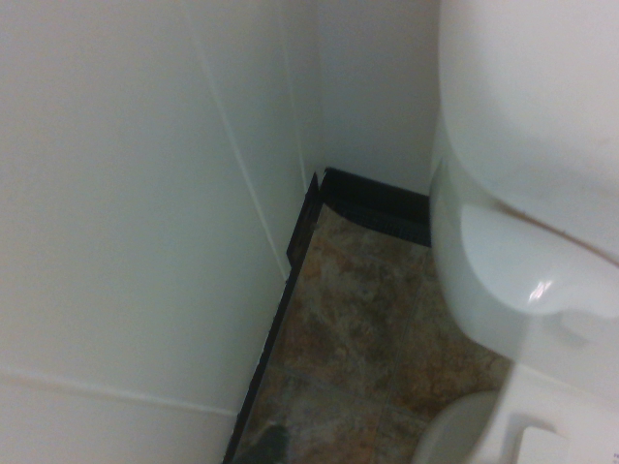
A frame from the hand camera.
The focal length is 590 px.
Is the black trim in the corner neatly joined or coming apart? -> Coming apart, with a gap
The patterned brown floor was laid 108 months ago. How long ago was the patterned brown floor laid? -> 108 months ago
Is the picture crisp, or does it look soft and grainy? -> It looks somewhat soft and grainy.
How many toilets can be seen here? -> Just one
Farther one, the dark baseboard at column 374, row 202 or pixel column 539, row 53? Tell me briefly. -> Probably the dark baseboard at column 374, row 202.
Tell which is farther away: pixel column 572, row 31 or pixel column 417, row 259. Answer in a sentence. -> Pixel column 417, row 259, it's more distant.
